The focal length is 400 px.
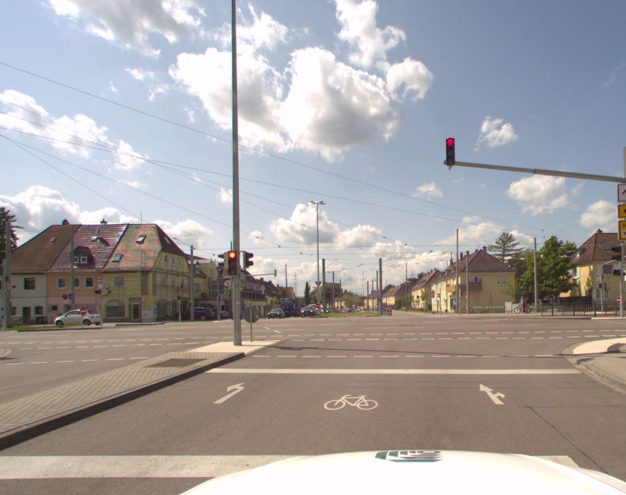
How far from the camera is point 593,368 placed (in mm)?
7060

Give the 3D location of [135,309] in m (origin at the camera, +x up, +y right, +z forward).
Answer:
(-8.79, -23.19, 60.89)

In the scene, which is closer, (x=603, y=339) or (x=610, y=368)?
(x=610, y=368)

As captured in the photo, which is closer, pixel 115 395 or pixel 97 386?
pixel 115 395

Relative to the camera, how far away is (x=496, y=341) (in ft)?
41.8

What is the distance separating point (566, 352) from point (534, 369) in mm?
3028

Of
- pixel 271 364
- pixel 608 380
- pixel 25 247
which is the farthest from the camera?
pixel 25 247

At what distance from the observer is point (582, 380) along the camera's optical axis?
6.47 metres

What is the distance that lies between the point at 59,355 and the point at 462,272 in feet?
177

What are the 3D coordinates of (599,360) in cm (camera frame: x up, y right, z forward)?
(-251, 661, 786)

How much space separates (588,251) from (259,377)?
5129 cm

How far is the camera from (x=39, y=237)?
61.6m

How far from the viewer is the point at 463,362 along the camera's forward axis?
9.01 m

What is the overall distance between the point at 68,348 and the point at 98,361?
5.86 metres

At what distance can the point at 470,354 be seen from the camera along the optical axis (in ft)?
33.6

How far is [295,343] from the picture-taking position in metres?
14.5

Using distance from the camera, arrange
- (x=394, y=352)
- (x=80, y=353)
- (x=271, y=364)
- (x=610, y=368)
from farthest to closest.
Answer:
(x=80, y=353) → (x=394, y=352) → (x=271, y=364) → (x=610, y=368)

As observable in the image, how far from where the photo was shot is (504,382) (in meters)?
6.69

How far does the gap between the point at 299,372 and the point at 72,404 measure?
3.78 m

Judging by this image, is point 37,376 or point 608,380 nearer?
point 608,380

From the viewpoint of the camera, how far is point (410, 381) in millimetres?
7195

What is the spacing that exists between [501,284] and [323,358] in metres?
55.9

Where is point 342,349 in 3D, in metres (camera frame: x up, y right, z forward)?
(-3.11, 0.98, 12.26)
